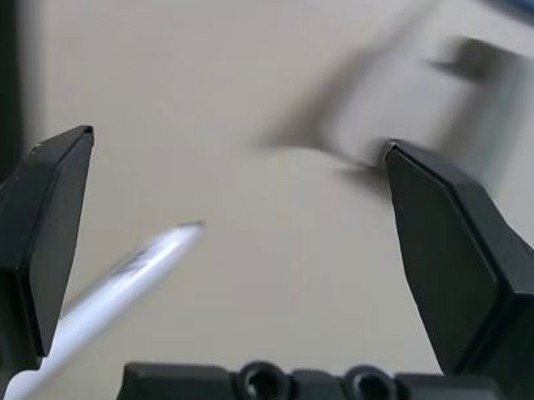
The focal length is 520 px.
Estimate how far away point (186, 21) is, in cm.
39.0
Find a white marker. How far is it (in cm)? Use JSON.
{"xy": [155, 259], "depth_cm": 21.1}
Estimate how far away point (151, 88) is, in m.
0.321
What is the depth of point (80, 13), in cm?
38.1
